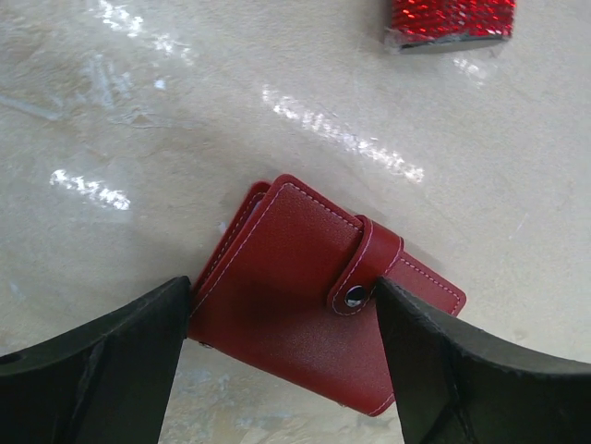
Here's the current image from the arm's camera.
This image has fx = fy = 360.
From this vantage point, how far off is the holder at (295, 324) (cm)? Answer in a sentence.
Its depth is about 15 cm.
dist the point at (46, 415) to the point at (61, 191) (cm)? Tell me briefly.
9 cm or so.
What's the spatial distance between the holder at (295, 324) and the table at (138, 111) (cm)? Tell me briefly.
Roughly 10 cm.
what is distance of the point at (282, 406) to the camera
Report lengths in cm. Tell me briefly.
Estimated at 18 cm.
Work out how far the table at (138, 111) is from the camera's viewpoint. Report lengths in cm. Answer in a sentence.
It's 13 cm away.
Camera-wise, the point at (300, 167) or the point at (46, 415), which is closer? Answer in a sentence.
That's the point at (46, 415).
